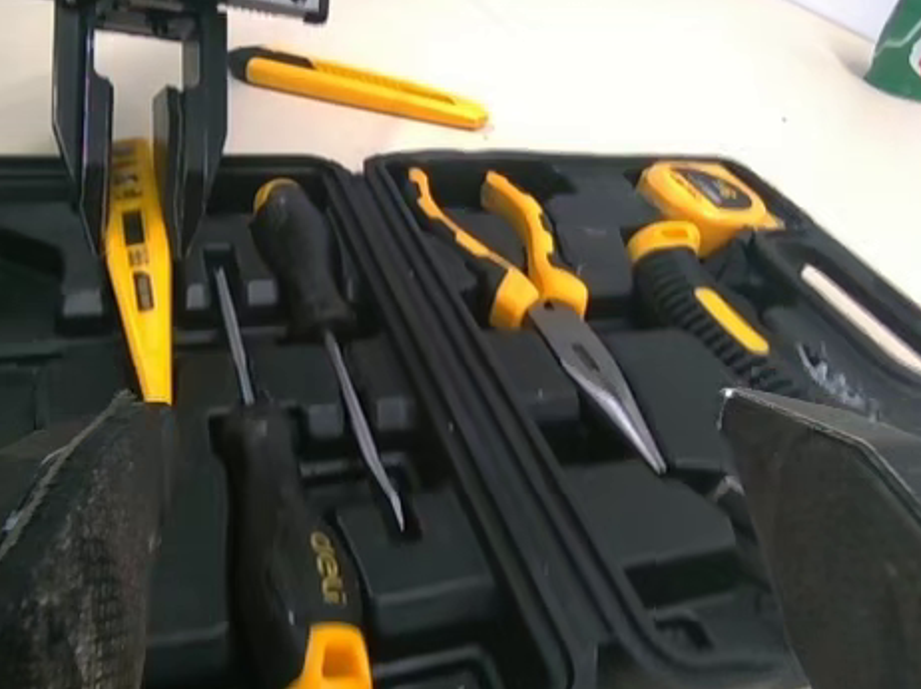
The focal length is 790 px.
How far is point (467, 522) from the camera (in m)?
0.188
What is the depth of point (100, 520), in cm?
7.1
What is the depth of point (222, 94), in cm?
23.9
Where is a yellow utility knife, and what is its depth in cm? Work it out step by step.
Position in the image: (361, 90)
Opposite edges: (243, 62), (488, 117)
Apparent size = √((488 − 243)² + (117 − 62)²) = 251 px
Physical size ≈ 13.6 cm
Distance from the camera = focal length × physical size / apparent size = 790 × 13.6 / 251 = 42.8 cm
